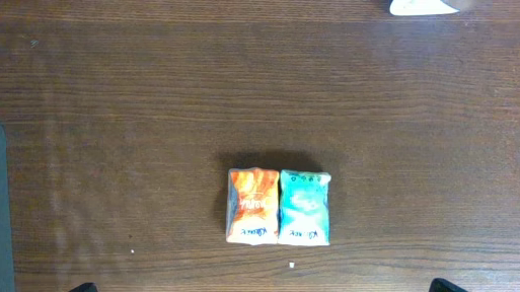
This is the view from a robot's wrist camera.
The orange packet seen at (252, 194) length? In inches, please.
Approximately 3.0 in

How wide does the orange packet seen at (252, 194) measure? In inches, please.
Approximately 2.0 in

